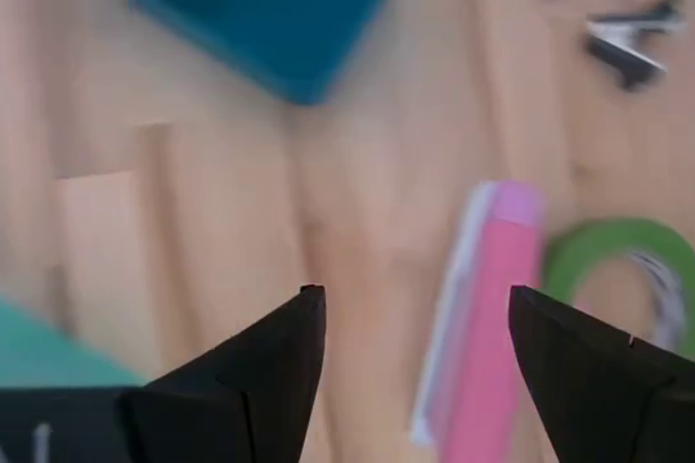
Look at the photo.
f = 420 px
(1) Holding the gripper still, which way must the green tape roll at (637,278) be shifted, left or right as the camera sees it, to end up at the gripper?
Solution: left
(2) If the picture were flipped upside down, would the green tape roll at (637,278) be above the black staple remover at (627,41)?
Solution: yes
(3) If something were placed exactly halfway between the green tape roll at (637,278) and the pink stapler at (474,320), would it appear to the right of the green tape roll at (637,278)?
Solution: no
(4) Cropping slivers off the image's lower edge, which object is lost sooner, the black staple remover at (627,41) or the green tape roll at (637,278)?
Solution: the green tape roll
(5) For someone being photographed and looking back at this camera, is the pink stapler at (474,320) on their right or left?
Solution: left
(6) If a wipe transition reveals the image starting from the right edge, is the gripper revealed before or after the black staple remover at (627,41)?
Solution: after
